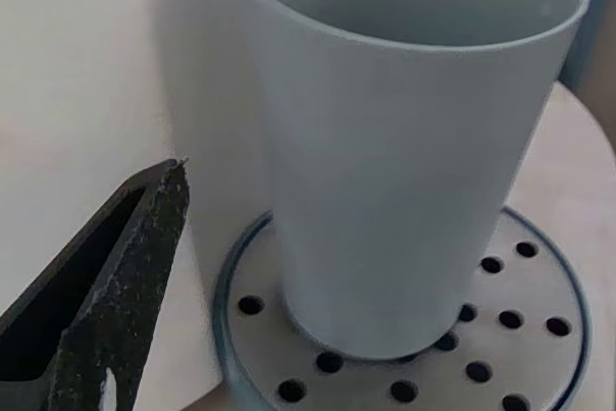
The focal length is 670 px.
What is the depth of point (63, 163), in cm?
15.0
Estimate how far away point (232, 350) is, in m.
0.208
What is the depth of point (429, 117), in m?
0.142
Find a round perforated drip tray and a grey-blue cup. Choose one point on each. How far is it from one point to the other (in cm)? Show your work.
Round perforated drip tray: at (423, 408), depth ~ 19.5 cm
Grey-blue cup: at (418, 3), depth ~ 18.9 cm
Offset in the image plane ~ 11.7 cm
Depth offset = 19.5 - 18.9 = 0.6 cm
Total distance = sqrt(offset in the image plane**2 + depth offset**2) = sqrt(11.7**2 + 0.6**2) = 11.7 cm
